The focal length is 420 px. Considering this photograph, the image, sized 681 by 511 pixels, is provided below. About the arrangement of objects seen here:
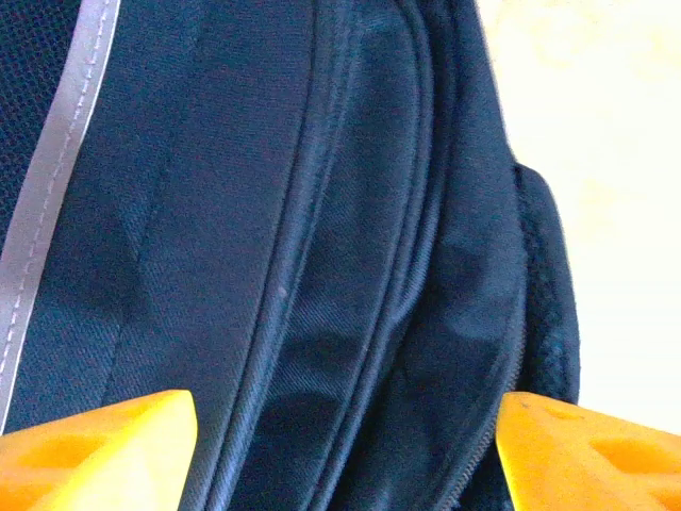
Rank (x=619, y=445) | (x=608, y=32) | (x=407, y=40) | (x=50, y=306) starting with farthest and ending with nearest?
(x=608, y=32) > (x=407, y=40) > (x=50, y=306) > (x=619, y=445)

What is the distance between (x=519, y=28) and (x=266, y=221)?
0.572ft

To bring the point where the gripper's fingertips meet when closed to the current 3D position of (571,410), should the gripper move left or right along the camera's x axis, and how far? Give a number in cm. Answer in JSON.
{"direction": "right", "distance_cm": 4.3}

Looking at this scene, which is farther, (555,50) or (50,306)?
(555,50)

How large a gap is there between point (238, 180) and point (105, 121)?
3.6 centimetres

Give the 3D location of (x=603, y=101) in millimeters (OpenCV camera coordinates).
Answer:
(124, -72, 194)

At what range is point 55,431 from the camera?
0.071 meters

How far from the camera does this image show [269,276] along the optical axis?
0.103 meters

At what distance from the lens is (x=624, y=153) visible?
193mm

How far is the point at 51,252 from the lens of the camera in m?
0.099

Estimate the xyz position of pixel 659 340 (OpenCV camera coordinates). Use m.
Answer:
(0.145, 0.039, 0.188)

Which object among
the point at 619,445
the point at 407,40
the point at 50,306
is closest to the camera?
the point at 619,445

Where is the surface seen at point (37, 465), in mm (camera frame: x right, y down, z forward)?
(-47, 33, 65)

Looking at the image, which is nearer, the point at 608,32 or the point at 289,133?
the point at 289,133

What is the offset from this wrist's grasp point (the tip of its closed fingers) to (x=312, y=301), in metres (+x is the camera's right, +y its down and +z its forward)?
(-0.009, -0.017, 0.023)

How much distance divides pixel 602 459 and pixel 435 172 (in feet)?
0.284

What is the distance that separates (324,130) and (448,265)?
5.5cm

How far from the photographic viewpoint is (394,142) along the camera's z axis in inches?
4.77

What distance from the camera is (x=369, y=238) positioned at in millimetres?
120

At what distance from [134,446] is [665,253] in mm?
222

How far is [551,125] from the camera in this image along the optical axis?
0.643 feet

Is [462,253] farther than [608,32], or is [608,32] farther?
[608,32]

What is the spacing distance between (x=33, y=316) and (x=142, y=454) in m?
0.051

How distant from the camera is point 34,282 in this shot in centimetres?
9.8

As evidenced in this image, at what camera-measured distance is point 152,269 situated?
4.05 inches

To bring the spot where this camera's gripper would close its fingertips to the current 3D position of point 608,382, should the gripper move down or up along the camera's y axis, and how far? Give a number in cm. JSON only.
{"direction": "down", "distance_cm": 2.8}

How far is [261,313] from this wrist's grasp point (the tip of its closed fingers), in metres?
0.027
